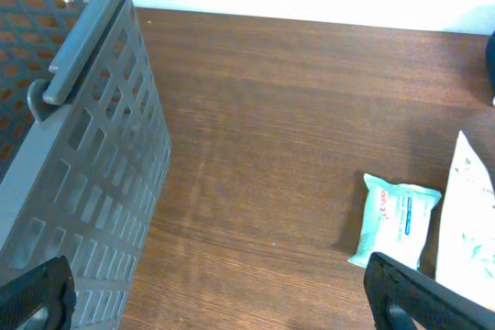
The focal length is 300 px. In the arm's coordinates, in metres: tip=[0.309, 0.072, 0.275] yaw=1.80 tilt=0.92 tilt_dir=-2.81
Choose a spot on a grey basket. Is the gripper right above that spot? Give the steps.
Grey basket: at (70, 210)
Where the gripper would land: (248, 301)
Error right in the picture ≈ -0.108 m
Error up in the picture ≈ 0.046 m
Picture right, in the arm's axes = (cos(yaw), sin(yaw)) = (cos(1.80), sin(1.80)) = (-0.227, 0.974)
Picture up, in the arm's axes = (-sin(yaw), cos(yaw)) = (-0.974, -0.227)
Move = error right × picture right + error up × picture up = -0.108 × (-0.227, 0.974) + 0.046 × (-0.974, -0.227) = (-0.020, -0.116) m
Target = tip + move = (0.309, 0.072) + (-0.020, -0.116) = (0.289, -0.044) m
Distance to move = √((-0.020)² + (-0.116)²) = 0.118 m
Lined up (within 0.02 m)? 0.118 ≥ 0.02, so no
